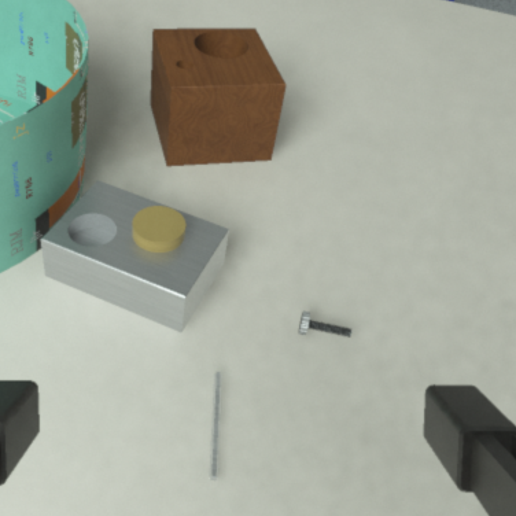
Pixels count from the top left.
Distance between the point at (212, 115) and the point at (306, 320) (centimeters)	14.7 cm
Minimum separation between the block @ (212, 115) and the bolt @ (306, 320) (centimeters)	13.5 cm
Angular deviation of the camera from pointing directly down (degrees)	45°
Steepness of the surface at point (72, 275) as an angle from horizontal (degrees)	90°
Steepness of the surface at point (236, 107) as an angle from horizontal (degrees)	90°
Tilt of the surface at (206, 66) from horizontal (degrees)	0°
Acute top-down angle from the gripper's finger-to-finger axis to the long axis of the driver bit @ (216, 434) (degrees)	89°
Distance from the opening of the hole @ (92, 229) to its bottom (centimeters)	1.0 cm
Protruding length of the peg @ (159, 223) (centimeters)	0.7 cm
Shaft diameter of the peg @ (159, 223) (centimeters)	2.7 cm
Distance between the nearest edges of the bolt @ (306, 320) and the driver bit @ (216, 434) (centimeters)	4.7 cm
